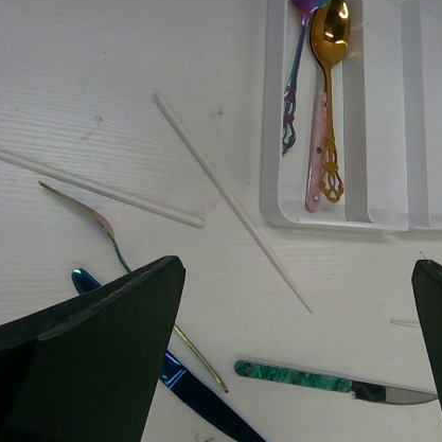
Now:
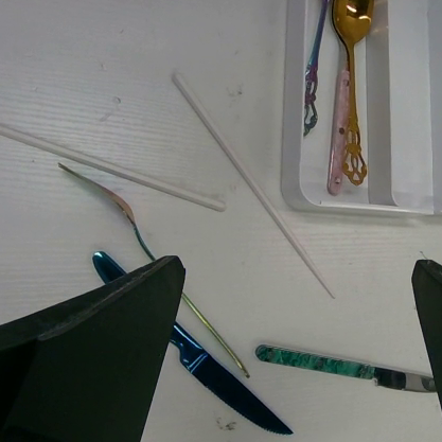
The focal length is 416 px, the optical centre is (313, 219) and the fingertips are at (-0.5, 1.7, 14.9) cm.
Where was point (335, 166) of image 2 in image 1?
[313, 184]
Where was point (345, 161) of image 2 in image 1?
[322, 179]
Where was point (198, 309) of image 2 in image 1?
[177, 325]
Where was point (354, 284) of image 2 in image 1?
[332, 299]
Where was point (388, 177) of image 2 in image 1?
[364, 195]
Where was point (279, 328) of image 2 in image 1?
[258, 343]
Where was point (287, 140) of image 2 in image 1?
[266, 159]
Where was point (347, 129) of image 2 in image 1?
[324, 149]
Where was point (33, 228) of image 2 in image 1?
[11, 245]
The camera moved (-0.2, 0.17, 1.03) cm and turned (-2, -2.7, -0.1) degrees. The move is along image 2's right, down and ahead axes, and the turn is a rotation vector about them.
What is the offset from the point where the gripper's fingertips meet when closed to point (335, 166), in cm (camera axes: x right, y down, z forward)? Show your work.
In image 1: (313, 184)
Lens distortion: small
Without the rotation = (313, 184) rotated by (2, 2.7, 0.1) degrees = (333, 169)
Shift in y = 169 − 166 = 3 px, too small to triangulate
Depth by eye ≈ 37.5 cm
Right of the camera = (x − centre x) × depth ÷ focal length = (335 − 313) × 37.5 ÷ 416 = 2.0 cm
Down from the camera = (y − centre y) × depth ÷ focal length = (166 − 219) × 37.5 ÷ 416 = -4.8 cm
Offset = (right, down, depth) − fingertips = (2.0, -4.8, 37.5) − (-0.5, 1.7, 14.9) = (2.5, -6.5, 22.6) cm
Would the fingertips close on that exact spot? no
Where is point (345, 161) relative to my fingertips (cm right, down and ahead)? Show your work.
In image 1: (322, 179)
Lens distortion: small
Without the rotation = (322, 179) rotated by (2, 2.7, 0.1) degrees = (342, 164)
Shift in x = 342 − 345 = -3 px, too small to triangulate
Depth by eye ≈ 36.6 cm
Right of the camera = (x − centre x) × depth ÷ focal length = (345 − 313) × 36.6 ÷ 416 = 2.8 cm
Down from the camera = (y − centre y) × depth ÷ focal length = (161 − 219) × 36.6 ÷ 416 = -5.1 cm
Offset = (right, down, depth) − fingertips = (2.8, -5.1, 36.6) − (-0.5, 1.7, 14.9) = (3.3, -6.8, 21.7) cm
Would the fingertips close on that exact spot? no
